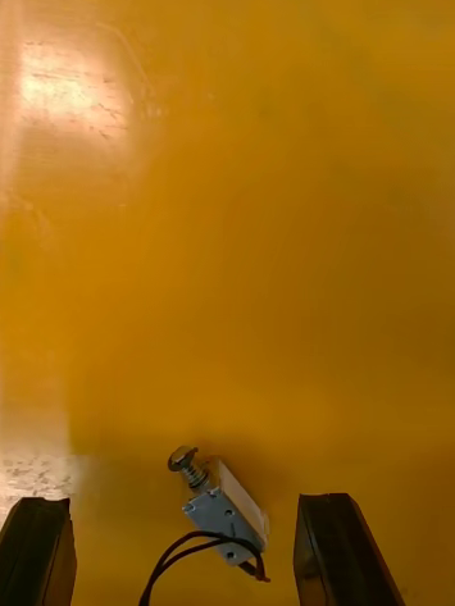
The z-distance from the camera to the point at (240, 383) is 0.113m.
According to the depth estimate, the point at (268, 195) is 0.101m from the camera.
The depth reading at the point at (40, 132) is 0.093m.
